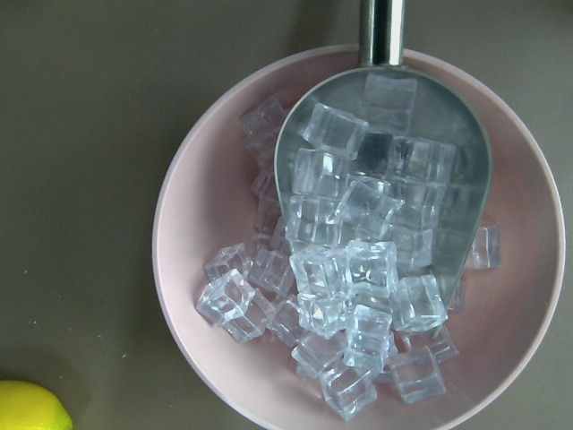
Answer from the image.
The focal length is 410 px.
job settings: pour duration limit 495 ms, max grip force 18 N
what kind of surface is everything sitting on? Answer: it's all on a plain, dark grayish-brown surface.
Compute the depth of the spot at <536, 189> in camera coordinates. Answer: 20.6 cm
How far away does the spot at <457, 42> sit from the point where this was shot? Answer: 28.9 cm
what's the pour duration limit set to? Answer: the pour duration limit is set to 495 ms.
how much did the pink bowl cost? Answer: can't tell its price from a photo
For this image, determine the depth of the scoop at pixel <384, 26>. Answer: 17.5 cm
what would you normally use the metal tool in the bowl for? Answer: it's a scoop, normally used for picking up and moving loose stuff like ice.
